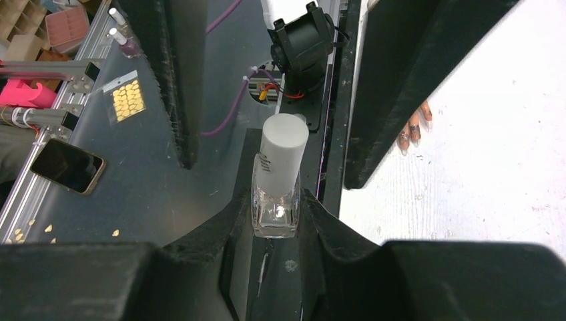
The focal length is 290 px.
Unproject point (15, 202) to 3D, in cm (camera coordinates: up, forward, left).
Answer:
(-8.2, 55.0, 51.0)

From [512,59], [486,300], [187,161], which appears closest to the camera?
[486,300]

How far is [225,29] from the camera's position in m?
0.600

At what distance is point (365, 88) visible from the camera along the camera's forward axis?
105 mm

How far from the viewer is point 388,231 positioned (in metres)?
0.402

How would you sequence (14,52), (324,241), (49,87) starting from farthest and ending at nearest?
(14,52) > (49,87) > (324,241)

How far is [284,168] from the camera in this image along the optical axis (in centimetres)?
10.4

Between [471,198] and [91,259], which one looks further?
[471,198]

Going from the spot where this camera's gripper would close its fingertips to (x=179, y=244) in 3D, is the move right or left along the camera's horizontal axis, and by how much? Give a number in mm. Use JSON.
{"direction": "left", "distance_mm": 24}

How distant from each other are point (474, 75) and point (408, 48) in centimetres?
48.1

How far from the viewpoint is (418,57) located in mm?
76

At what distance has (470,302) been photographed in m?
0.029

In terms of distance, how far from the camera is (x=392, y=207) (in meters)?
0.412

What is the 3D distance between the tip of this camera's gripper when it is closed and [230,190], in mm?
332

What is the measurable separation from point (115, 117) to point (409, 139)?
0.545 meters

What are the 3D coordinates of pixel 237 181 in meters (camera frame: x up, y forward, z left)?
(-0.035, 0.472, 0.070)

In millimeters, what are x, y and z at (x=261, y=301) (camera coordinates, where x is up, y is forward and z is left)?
(-197, 402, 27)

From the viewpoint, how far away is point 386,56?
91mm

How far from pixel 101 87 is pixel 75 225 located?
0.290 m

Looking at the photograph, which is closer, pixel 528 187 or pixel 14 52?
pixel 528 187

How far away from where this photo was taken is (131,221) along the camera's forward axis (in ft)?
1.593

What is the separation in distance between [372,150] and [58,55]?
2321mm

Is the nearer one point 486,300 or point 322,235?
point 486,300

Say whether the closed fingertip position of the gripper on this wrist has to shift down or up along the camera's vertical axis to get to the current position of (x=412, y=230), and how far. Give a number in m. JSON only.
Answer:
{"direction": "down", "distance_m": 0.078}

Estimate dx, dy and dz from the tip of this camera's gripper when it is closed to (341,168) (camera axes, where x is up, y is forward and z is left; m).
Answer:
(0.006, 0.304, -0.097)

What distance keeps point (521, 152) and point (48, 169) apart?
2.618ft

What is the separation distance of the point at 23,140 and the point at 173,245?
74.7 cm
